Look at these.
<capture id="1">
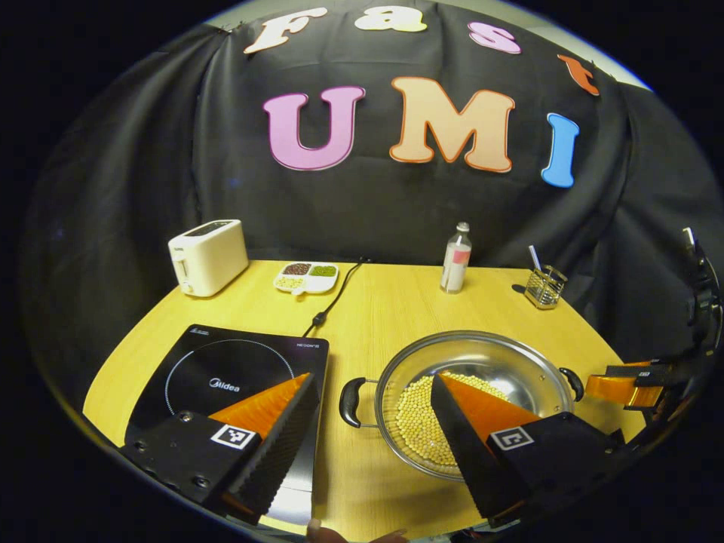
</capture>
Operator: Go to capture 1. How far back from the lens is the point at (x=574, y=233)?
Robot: 53.8 cm.
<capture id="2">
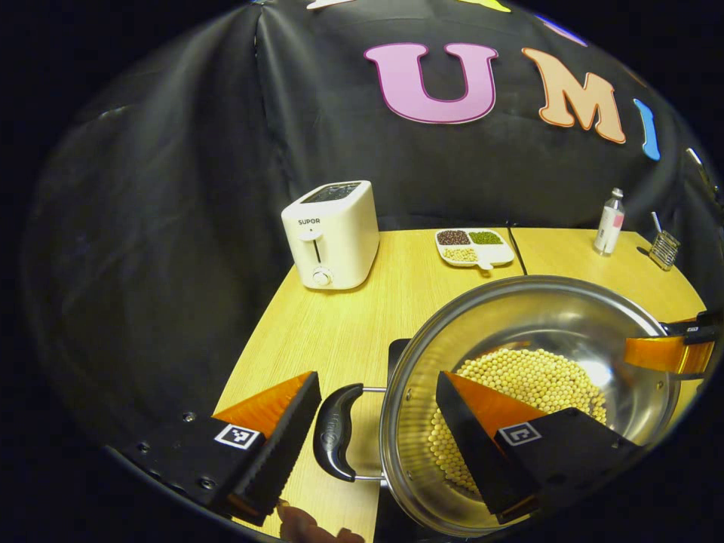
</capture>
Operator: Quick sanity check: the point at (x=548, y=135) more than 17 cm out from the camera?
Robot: Yes.
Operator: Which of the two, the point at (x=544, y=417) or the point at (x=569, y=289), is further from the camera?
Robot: The point at (x=569, y=289).
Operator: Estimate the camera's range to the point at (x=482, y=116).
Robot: 39.5 cm.
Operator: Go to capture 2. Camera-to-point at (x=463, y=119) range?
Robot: 41.6 cm.
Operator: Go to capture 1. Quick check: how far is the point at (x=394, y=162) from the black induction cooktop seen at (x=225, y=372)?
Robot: 63.1 cm.
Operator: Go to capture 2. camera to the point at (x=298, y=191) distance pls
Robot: 59.5 cm.
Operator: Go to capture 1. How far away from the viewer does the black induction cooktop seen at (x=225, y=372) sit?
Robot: 25.4 cm.
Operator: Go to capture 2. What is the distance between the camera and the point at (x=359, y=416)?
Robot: 21.3 cm.
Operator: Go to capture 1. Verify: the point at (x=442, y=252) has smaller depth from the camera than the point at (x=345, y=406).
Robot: No.
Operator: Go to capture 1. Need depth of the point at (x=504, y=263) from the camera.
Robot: 67.8 cm.
